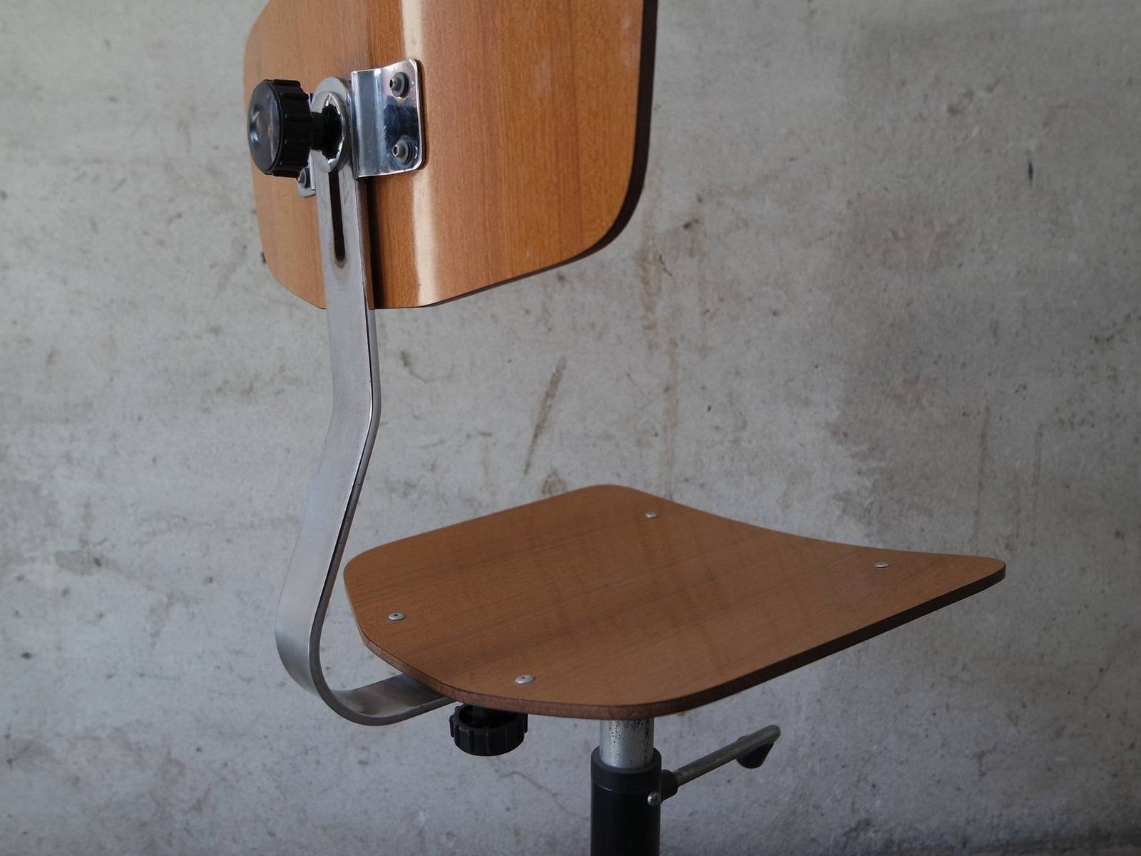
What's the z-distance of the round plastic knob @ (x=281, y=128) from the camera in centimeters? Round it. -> roughly 85 centimeters
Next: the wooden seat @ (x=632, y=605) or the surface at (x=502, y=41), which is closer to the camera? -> the surface at (x=502, y=41)
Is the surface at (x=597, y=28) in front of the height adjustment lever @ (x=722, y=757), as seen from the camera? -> yep
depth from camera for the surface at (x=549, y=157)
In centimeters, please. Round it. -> roughly 78 centimeters
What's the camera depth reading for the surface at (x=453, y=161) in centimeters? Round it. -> roughly 82 centimeters
